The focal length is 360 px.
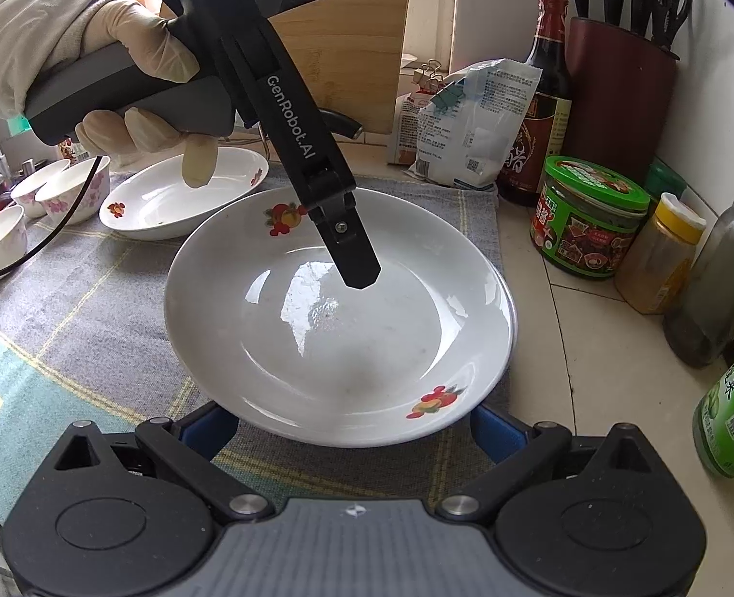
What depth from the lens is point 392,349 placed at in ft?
0.57

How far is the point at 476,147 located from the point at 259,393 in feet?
1.02

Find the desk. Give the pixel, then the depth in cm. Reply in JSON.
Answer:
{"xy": [581, 372], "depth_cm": 20.4}

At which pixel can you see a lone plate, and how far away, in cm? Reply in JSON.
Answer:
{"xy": [175, 203], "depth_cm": 33.5}

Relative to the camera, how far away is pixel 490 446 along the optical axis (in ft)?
0.35

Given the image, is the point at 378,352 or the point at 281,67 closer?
the point at 281,67

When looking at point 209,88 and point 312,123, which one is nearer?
point 312,123

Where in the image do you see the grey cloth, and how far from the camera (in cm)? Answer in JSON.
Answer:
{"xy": [102, 295], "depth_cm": 24.0}

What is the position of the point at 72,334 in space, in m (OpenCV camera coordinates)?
(-0.225, 0.024, 0.207)

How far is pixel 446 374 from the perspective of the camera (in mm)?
157

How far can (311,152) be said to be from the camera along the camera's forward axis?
112mm

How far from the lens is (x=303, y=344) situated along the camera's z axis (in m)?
0.17

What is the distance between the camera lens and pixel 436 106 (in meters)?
0.34

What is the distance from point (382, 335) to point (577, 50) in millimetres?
354

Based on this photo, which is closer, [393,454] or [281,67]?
[281,67]

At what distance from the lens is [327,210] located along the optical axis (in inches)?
5.12

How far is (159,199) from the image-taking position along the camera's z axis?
34.3 cm

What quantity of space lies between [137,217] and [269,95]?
29.6cm

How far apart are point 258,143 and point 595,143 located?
385mm

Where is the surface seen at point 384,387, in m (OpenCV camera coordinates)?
(0.008, 0.041, 0.162)
